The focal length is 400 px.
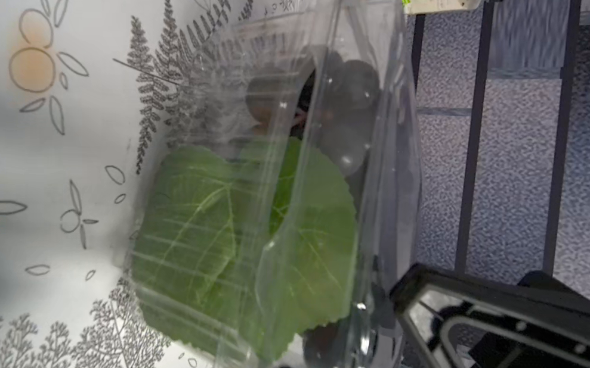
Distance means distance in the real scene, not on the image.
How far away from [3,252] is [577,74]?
66.6cm

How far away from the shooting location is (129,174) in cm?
12.8

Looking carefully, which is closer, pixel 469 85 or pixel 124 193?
pixel 124 193

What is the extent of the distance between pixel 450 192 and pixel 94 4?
594 millimetres

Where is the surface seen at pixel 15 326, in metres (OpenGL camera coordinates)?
(-0.073, -0.036, -0.095)

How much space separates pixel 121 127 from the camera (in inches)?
4.79

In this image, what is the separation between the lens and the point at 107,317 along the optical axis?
5.00 inches

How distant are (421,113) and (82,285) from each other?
0.603 metres

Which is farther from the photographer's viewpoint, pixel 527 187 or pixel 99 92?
pixel 527 187

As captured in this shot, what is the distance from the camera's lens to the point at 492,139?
619 millimetres

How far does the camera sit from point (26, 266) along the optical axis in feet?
0.315

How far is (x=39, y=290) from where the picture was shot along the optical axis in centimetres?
10.1

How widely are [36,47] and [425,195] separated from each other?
60.9 centimetres

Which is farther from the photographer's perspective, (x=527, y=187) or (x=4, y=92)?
(x=527, y=187)

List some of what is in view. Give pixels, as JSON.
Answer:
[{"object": "clear clamshell", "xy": [299, 100]}, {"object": "green leaf", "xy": [181, 234]}]

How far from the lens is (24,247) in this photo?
0.094 m

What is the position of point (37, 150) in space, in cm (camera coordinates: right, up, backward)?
(-6.8, 0.8, -9.4)

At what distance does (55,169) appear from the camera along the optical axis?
0.100 m
